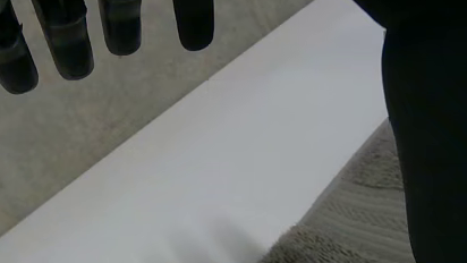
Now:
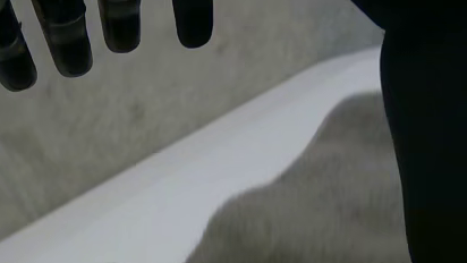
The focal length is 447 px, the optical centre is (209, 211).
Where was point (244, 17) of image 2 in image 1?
out of view
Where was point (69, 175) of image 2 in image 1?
out of view
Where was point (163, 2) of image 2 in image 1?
out of view
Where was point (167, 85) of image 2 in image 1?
out of view
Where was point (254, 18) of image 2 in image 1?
out of view
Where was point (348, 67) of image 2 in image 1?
out of view
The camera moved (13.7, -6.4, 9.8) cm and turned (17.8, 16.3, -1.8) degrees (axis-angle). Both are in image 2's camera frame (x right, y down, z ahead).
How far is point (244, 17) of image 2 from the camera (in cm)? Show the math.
Same point in image 1: out of view, so can't triangulate
Estimated depth ~ 81.0 cm
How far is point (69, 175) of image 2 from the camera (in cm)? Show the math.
Same point in image 1: out of view, so can't triangulate
Estimated depth ~ 64.8 cm
